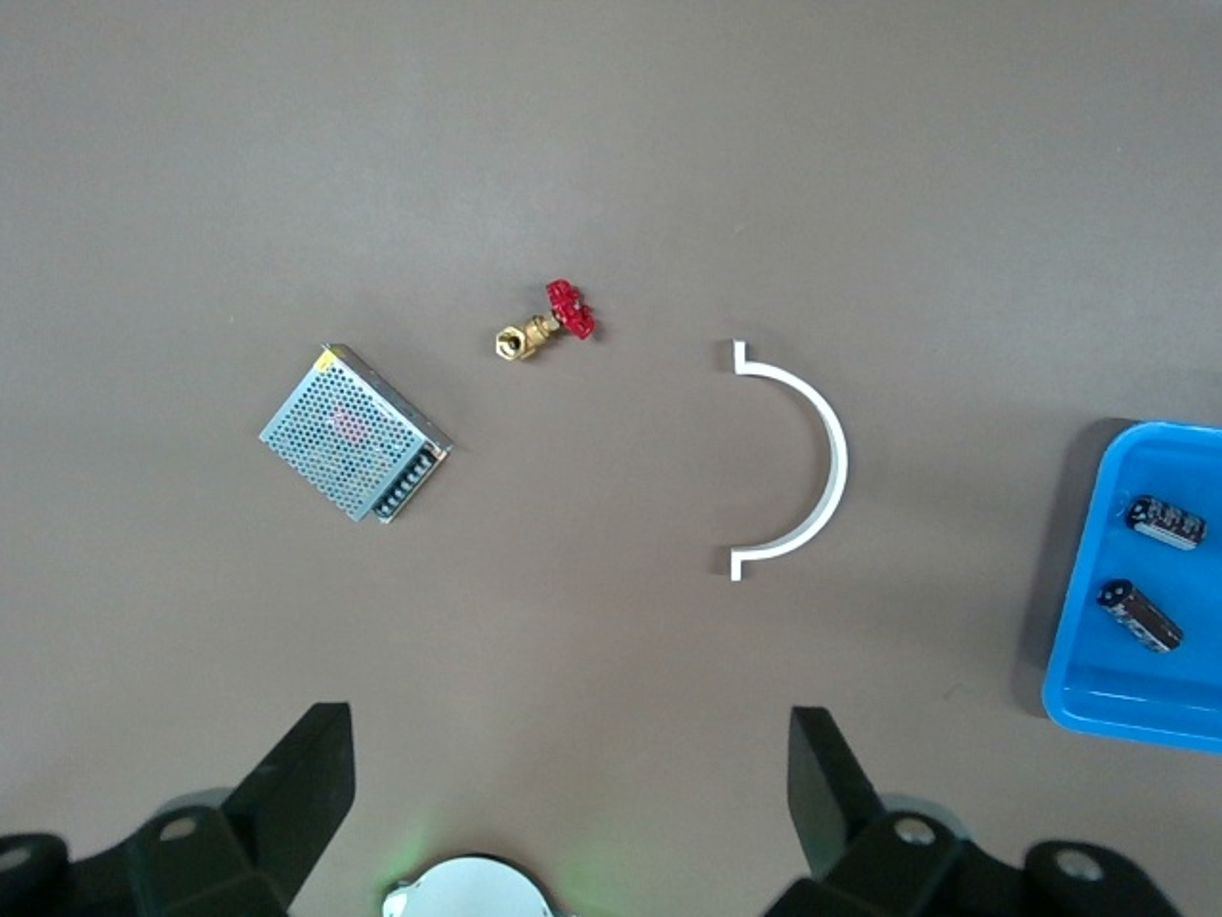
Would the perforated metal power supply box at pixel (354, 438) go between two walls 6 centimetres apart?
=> nope
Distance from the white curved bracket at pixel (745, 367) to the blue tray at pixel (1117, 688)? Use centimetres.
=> Somewhere around 42.9 centimetres.
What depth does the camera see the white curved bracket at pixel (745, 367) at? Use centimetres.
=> It's roughly 58.8 centimetres from the lens.
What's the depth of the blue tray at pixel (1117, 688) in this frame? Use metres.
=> About 0.633 metres.
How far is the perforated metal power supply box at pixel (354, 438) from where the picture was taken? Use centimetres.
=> Depth: 61.6 centimetres.
